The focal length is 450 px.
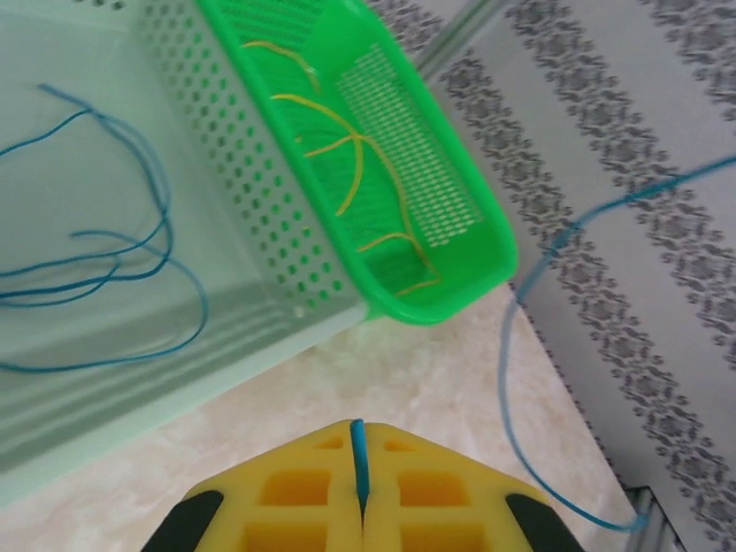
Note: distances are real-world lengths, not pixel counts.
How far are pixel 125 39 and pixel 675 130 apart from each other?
0.620 metres

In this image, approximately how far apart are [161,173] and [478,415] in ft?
1.233

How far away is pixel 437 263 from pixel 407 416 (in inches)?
7.24

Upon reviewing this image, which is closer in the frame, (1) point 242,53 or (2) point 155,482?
(2) point 155,482

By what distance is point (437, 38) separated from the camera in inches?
27.86

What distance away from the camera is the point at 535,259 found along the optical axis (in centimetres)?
69.6

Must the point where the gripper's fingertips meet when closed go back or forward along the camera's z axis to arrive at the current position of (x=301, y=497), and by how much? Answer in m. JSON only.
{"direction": "back", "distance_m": 0.019}

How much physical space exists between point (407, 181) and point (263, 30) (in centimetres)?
22.2

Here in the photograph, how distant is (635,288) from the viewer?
615 mm

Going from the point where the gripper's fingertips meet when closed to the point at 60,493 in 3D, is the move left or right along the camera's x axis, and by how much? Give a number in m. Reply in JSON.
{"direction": "left", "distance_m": 0.152}

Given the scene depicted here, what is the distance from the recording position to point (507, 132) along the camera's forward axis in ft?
2.277

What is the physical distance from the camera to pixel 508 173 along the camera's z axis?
2.308 feet

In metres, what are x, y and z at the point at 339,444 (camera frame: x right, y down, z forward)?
(-0.004, 0.030, 0.082)

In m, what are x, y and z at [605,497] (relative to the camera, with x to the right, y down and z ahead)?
(0.304, 0.270, 0.555)

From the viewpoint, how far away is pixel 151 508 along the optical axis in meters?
0.247

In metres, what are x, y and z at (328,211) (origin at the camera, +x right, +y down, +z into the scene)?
(-0.022, -0.046, 0.305)

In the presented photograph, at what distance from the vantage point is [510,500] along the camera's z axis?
62 mm

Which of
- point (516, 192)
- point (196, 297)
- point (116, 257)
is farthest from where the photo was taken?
point (516, 192)

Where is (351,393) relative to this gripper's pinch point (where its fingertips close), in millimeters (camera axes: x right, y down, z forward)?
(-8, 60, 280)

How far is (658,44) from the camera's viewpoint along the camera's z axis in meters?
0.556

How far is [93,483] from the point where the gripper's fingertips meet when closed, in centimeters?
21.2

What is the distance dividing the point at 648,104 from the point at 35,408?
0.700m

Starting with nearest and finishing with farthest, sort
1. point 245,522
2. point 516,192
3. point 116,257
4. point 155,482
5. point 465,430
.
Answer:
1. point 245,522
2. point 155,482
3. point 116,257
4. point 465,430
5. point 516,192

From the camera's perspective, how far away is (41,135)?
0.979 feet

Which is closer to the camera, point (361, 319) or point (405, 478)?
point (405, 478)

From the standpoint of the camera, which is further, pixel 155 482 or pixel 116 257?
pixel 116 257

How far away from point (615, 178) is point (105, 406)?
641mm
